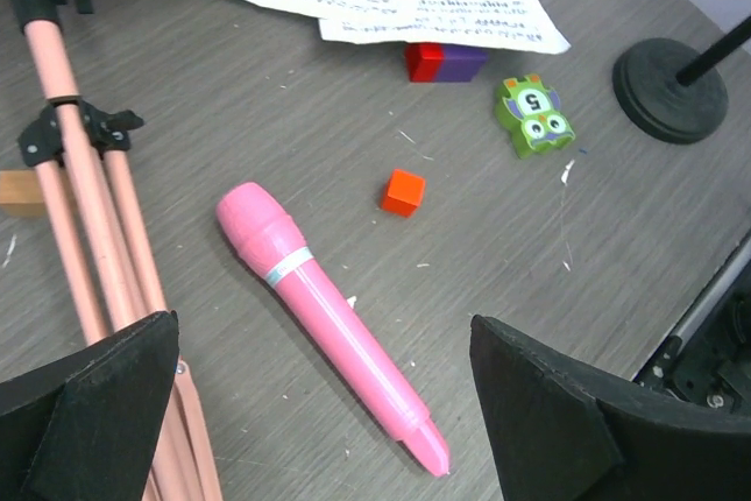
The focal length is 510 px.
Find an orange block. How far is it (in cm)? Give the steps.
Location: (405, 187)
Endpoints: (397, 213), (410, 174)
Size in the image = sqrt((410 - 397)**2 + (213 - 174)**2) = 41 px
Actual size ~ 3.1 cm
Distance = focal length * actual size / size in the image = 510 * 3.1 / 41 = 38.6 cm
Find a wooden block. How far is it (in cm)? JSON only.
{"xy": [18, 187], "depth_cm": 33.4}
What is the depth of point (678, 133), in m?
0.460
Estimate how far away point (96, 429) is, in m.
0.098
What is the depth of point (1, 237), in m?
0.346
